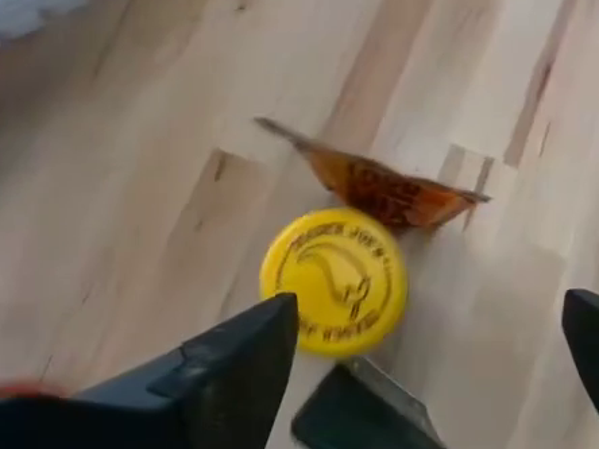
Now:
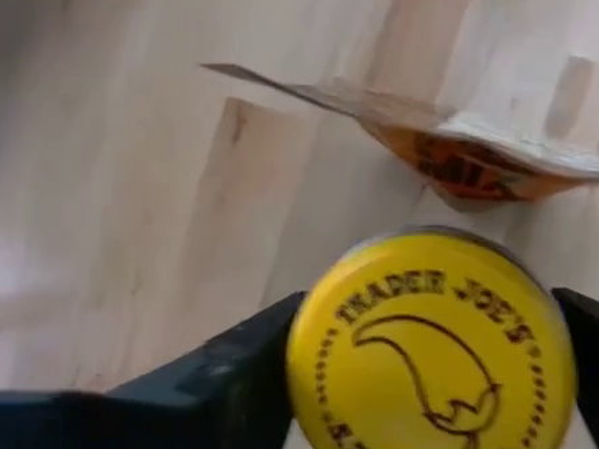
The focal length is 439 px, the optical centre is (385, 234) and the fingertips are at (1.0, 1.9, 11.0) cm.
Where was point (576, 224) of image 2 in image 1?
[454, 253]
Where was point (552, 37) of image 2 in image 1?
[441, 128]
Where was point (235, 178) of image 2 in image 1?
[212, 206]
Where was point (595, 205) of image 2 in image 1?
[467, 241]
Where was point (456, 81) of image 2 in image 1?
[378, 153]
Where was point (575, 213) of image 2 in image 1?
[454, 246]
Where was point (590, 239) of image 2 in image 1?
[463, 264]
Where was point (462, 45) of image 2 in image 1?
[383, 128]
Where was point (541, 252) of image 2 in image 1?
[430, 273]
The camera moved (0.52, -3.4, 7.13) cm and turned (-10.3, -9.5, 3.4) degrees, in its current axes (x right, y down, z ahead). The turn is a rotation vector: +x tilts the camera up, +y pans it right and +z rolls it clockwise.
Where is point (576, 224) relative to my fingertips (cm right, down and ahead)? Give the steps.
In image 1: (454, 253)
Lens distortion: small
Without the rotation = (454, 253) rotated by (10.3, 9.5, -3.4) degrees = (531, 166)
Shift in y = 166 - 224 = -58 px
Pixels from centre = 166 - 234 = -68 px
Depth = (focal length · move down - pixels from centre · move ahead) / shift = (439 · (-3.4) - (-68) · 7.13) / (-58) = (-1492.6 - (-484.84)) / (-58) = -1007.76 / (-58) = 17.4 cm
Right of the camera = (x - centre x) · depth / focal length = (576 - 385) · 17.4 / 439 = 7.6 cm
Down from the camera = (y - centre y) · depth / focal length = (224 - 234) · 17.4 / 439 = -0.4 cm
From the fingertips = (right, down, depth) - fingertips = (7.6, -0.4, 17.4) - (1.0, 1.9, 11.0) = (6.6, -2.3, 6.4) cm
Would closing now pinch that exact spot? no
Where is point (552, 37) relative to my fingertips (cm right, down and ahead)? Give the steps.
In image 1: (441, 128)
Lens distortion: small
Without the rotation = (441, 128) rotated by (10.3, 9.5, -3.4) degrees = (514, 28)
Shift in x = 514 - 552 = -38 px
Pixels from centre = 514 - 385 = 129 px
Depth = (focal length · move right - pixels from centre · move ahead) / shift = (439 · 0.52 - 129 · 7.13) / (-38) = (228.28 - 919.77) / (-38) = -691.49 / (-38) = 18.2 cm
Right of the camera ≈ 7.0 cm
Down from the camera ≈ -8.3 cm
From the fingertips = (right, down, depth) - fingertips = (7.0, -8.3, 18.2) - (1.0, 1.9, 11.0) = (6.0, -10.2, 7.2) cm
Would closing now pinch that exact spot? no
